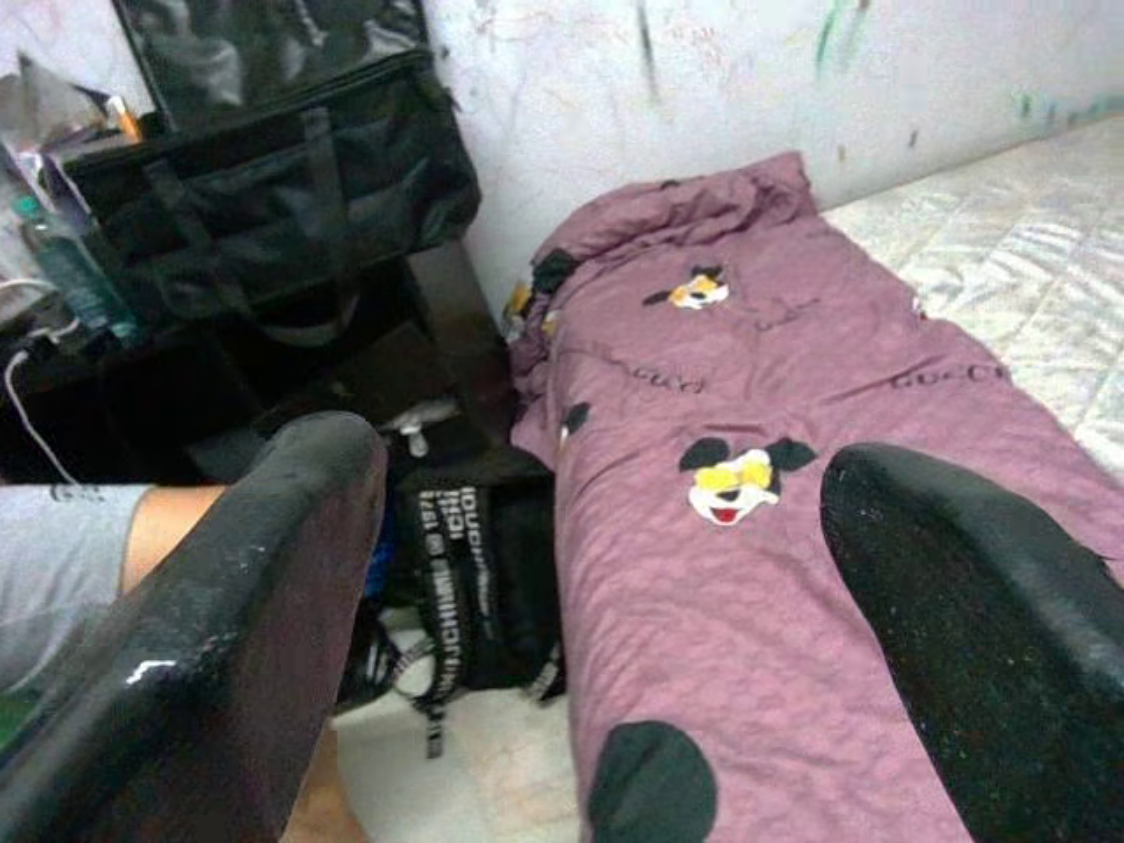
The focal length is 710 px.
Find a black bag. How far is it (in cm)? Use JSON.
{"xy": [341, 176], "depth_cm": 85.3}
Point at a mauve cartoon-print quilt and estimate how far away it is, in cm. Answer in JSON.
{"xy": [715, 341], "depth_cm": 92.6}
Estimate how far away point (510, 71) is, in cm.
118.0
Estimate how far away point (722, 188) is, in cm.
119.6
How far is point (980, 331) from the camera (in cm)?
80.8
